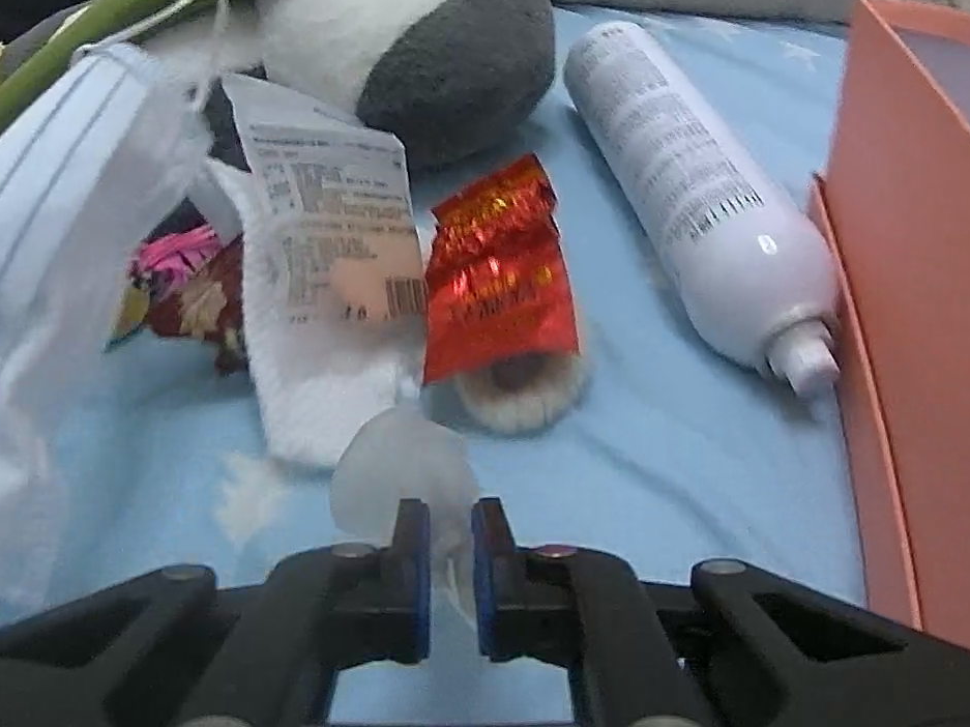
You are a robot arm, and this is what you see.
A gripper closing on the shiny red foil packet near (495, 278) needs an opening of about 5 cm.
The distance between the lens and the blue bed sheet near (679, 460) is 24 cm.
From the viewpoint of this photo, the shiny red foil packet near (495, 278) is 28 cm away.
